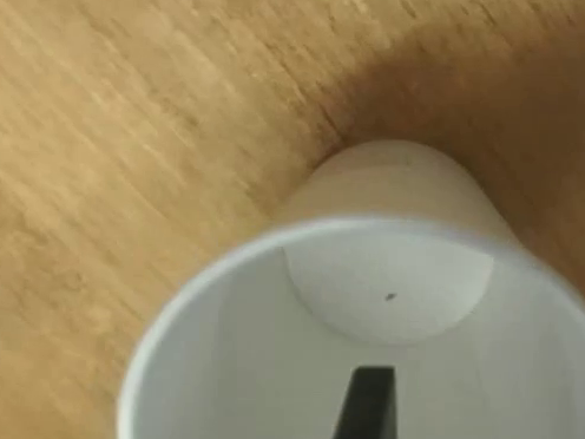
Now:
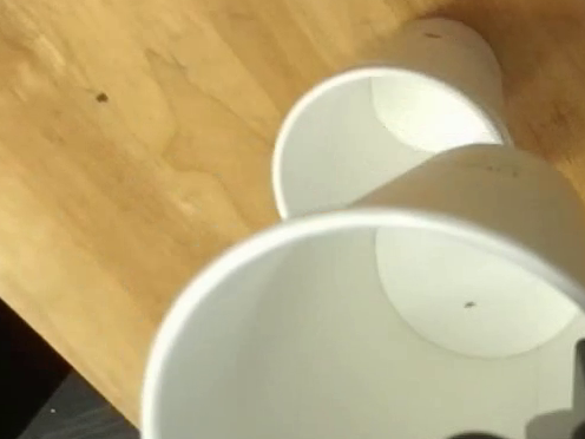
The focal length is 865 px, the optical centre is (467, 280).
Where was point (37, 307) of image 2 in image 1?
out of view
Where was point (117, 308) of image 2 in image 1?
out of view
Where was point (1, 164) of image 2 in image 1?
out of view
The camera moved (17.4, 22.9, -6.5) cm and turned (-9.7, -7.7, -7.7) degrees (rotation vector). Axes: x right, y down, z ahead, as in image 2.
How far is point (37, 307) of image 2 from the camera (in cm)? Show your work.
Match in image 1: out of view, so can't triangulate
Depth by eye ≈ 51.4 cm
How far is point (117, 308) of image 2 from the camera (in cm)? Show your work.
Match in image 1: out of view, so can't triangulate
Depth by eye ≈ 50.7 cm
